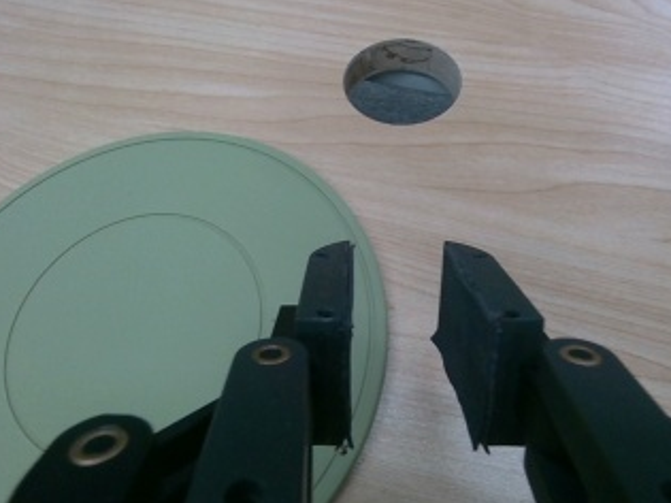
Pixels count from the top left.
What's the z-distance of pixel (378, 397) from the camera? Estimated at 13.8 centimeters.
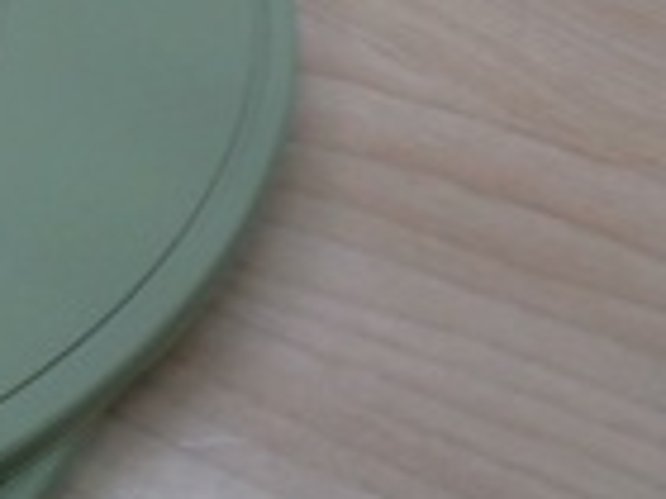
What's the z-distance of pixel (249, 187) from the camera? Estimated at 13.2 centimeters.
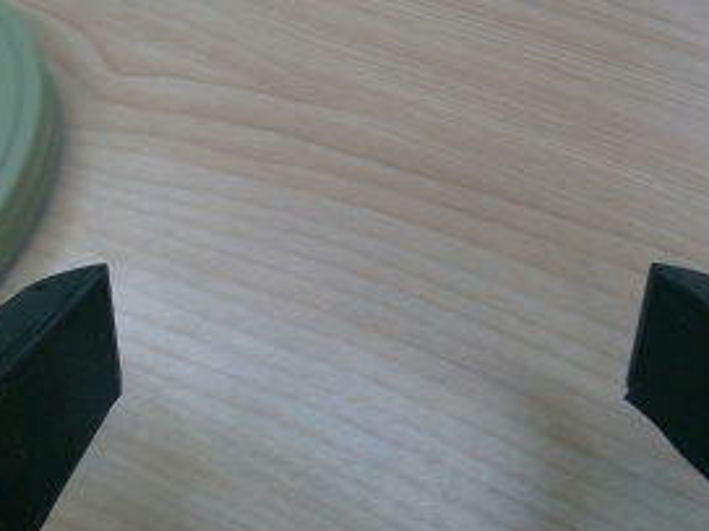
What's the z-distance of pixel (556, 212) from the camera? Estimated at 14.3 centimeters.
